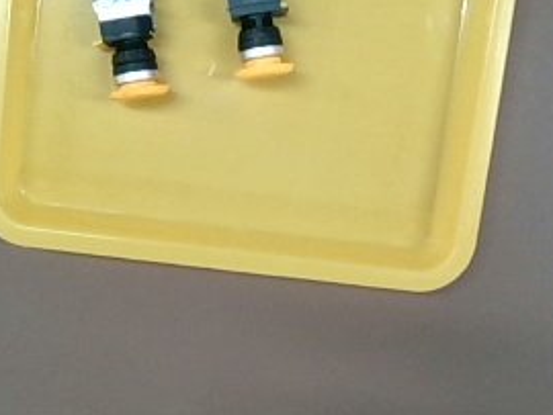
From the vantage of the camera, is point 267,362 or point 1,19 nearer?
point 1,19

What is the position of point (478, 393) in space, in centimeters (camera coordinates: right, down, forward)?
(14.5, 13.4, 57.6)

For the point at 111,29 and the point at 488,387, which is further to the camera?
the point at 488,387

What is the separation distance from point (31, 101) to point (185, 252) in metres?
0.145

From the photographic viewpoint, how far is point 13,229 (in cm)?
52.0

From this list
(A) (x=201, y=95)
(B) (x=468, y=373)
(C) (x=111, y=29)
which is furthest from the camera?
(B) (x=468, y=373)

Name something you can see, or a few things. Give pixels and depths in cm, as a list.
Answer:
- yellow tray (379, 191): 55.3 cm

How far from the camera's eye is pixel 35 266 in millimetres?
546

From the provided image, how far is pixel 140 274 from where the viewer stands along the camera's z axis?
55.1cm

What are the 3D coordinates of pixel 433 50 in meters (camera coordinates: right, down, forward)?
(0.107, -0.108, 0.541)

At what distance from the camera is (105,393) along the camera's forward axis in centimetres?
56.0

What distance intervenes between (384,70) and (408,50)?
22mm

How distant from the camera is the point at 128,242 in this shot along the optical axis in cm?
52.9

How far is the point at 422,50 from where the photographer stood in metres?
0.541

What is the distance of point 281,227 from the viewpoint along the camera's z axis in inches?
21.74

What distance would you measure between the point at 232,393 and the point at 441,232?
18.6 cm

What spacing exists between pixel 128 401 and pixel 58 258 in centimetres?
11.3

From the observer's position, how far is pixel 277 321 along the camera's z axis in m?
0.561
